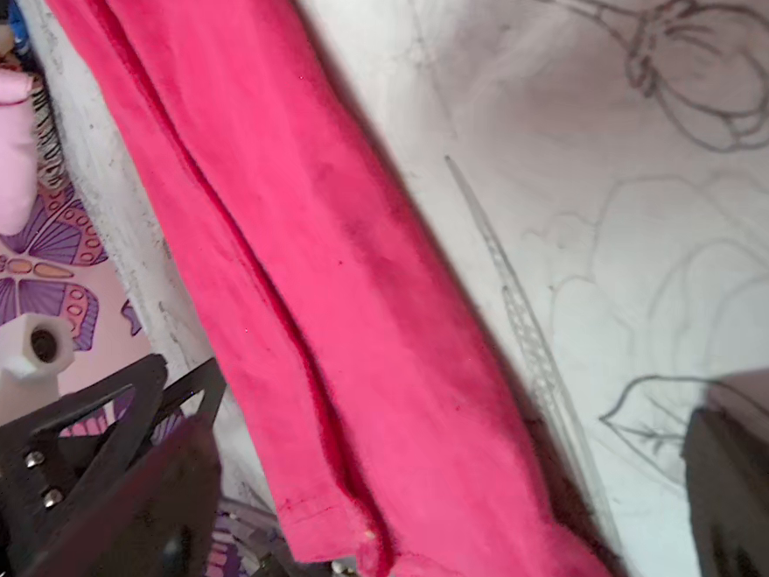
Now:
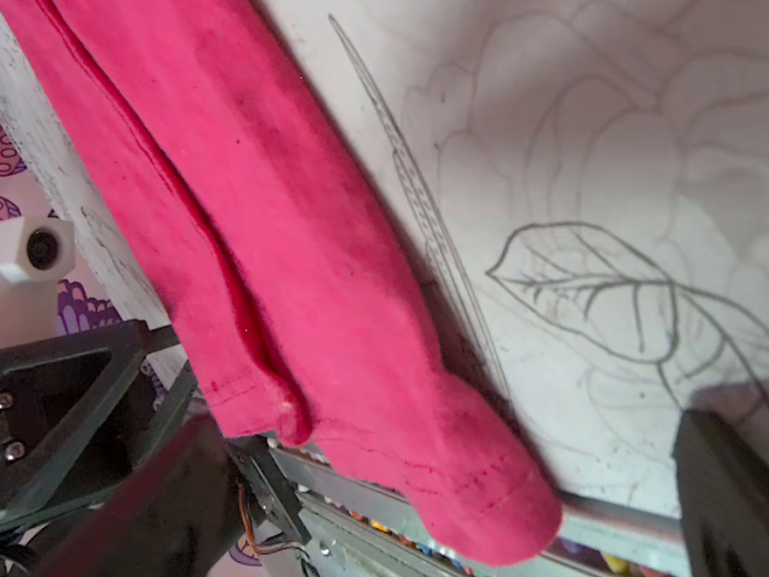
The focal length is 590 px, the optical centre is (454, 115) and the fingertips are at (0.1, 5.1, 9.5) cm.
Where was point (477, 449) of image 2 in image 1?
out of view
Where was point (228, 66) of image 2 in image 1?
[343, 198]
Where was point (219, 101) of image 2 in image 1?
[330, 228]
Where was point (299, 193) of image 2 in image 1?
[406, 322]
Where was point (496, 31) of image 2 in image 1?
[621, 188]
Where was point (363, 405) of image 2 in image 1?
[454, 545]
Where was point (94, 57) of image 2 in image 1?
[203, 172]
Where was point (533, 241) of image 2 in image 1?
[654, 392]
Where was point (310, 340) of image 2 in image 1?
[399, 467]
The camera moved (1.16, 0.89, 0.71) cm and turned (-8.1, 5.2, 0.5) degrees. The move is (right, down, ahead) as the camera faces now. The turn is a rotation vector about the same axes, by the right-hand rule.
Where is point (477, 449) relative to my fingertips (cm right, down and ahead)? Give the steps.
In image 1: out of view, so can't triangulate
Estimated depth: about 13.1 cm
Right of the camera: about 0.5 cm
Down from the camera: about 6.9 cm
Offset = (right, down, depth) - fingertips = (0.5, 6.9, 13.1) - (0.1, 5.1, 9.5) = (0.4, 1.8, 3.6) cm
Would closing now pinch that exact spot? no
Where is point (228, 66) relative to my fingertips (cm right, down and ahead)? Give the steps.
In image 1: (343, 198)
Lens distortion: small
Without the rotation = (343, 198) rotated by (8.1, -5.2, -0.5) degrees = (288, 116)
Parallax in x = 288 - 228 = 60 px
Pixels from centre = 288 - 454 = -166 px
Depth = (focal length * move right - pixels from centre * move ahead) / parallax = (590 * 1.16 - (-166) * 0.71) / 60 = (684.4 - (-117.86)) / 60 = 802.26 / 60 = 13.4 cm
Right of the camera = (x - centre x) * depth / focal length = (228 - 454) * 13.4 / 590 = -5.1 cm
Down from the camera = (y - centre y) * depth / focal length = (66 - 115) * 13.4 / 590 = -1.1 cm
Offset = (right, down, depth) - fingertips = (-5.1, -1.1, 13.4) - (0.1, 5.1, 9.5) = (-5.2, -6.2, 3.9) cm
Would closing now pinch that exact spot? no
